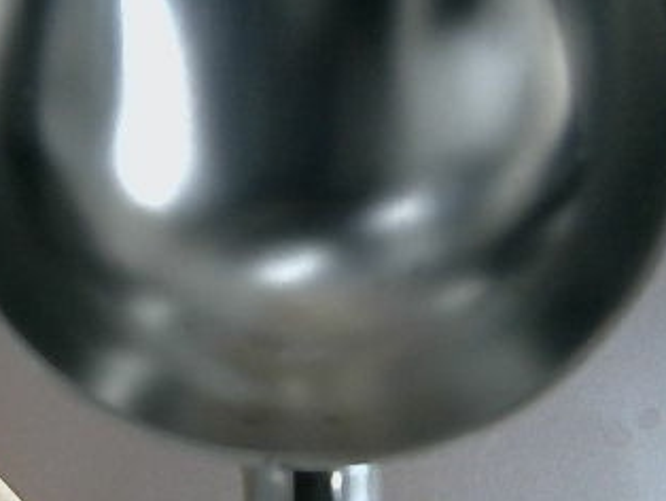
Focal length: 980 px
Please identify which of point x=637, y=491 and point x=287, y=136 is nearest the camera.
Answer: Closer: point x=287, y=136
